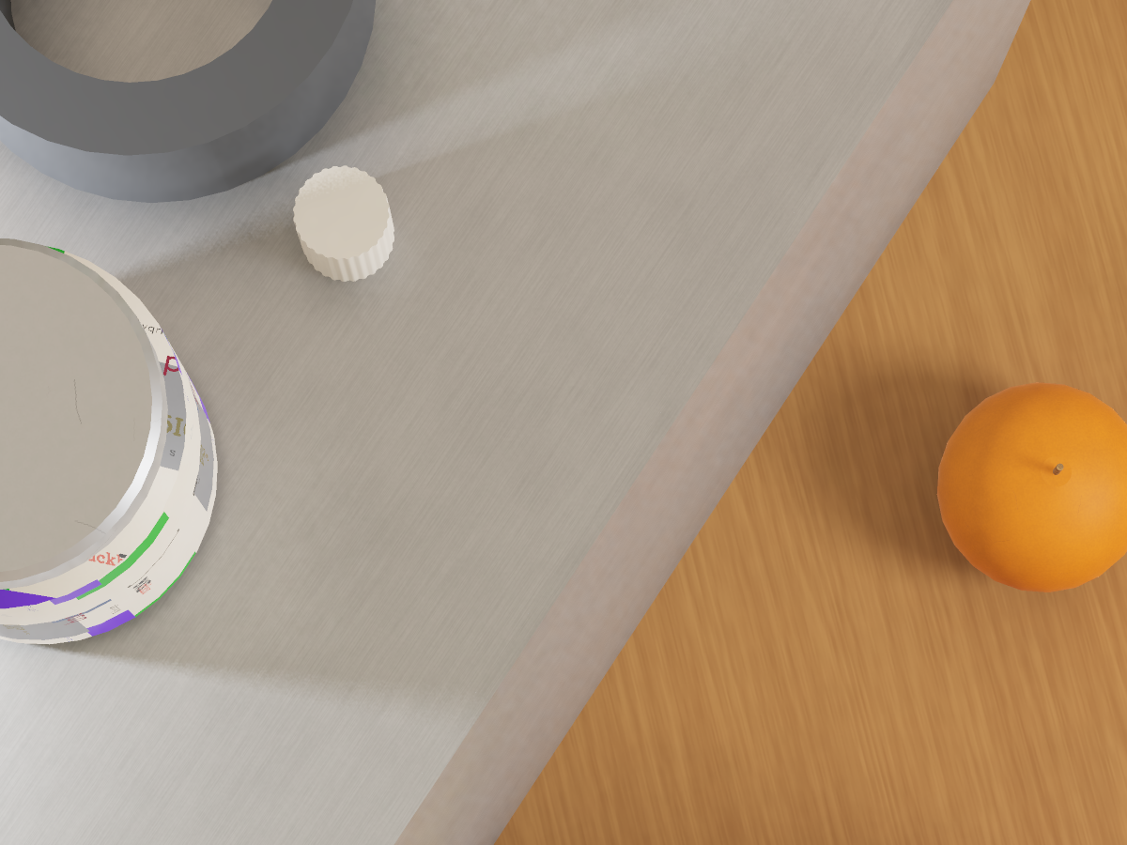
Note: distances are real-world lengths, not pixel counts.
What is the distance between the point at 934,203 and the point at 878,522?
125 millimetres

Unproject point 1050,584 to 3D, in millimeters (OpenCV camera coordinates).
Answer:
(175, 58, 1242)

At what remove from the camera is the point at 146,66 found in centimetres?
88.5

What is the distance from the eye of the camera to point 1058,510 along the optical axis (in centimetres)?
122.2

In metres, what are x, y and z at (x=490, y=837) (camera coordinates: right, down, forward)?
(-0.026, 0.147, 1.222)

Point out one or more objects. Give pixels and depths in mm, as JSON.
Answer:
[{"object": "cap", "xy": [344, 223], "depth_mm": 851}]

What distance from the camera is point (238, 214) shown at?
0.878 metres

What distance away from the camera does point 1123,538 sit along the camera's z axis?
4.057 ft

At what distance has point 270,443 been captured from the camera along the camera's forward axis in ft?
2.846

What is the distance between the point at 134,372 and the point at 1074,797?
1.950 feet

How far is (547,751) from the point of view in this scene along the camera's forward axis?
4.030 feet

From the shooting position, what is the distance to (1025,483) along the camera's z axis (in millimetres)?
1223

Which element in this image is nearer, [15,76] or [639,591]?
[15,76]

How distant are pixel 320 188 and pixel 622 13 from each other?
95mm

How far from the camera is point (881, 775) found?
1.274 m

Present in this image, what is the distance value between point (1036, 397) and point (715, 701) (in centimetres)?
16.4

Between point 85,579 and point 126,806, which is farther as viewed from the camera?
point 126,806

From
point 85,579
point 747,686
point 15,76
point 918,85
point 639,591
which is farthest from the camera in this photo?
point 747,686
